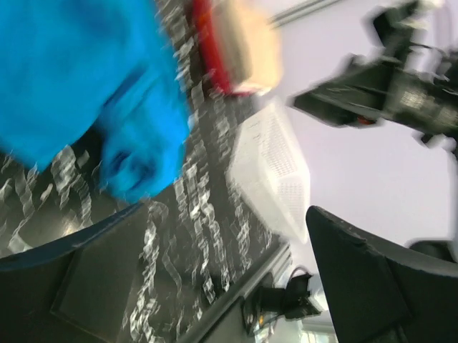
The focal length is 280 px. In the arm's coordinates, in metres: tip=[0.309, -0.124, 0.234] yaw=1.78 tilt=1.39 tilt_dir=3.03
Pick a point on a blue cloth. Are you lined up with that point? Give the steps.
Blue cloth: at (84, 62)
Spot straight below the gripper: (11, 232)
Offset right in the picture ≈ 0.007 m
Offset up in the picture ≈ 0.182 m
Picture right, in the arm's axes = (cos(yaw), sin(yaw)) = (cos(1.78), sin(1.78)) = (-0.208, 0.978)
Picture up, in the arm's axes = (-sin(yaw), cos(yaw)) = (-0.978, -0.208)
Move = offset right × picture right + offset up × picture up = 0.007 × (-0.208, 0.978) + 0.182 × (-0.978, -0.208) = (-0.179, -0.031) m
New position = tip + move = (0.309, -0.124) + (-0.179, -0.031) = (0.130, -0.155) m
Distance to move = √((-0.179)² + (-0.031)²) = 0.182 m
Lined up (within 0.02 m)? 0.182 ≥ 0.02, so no
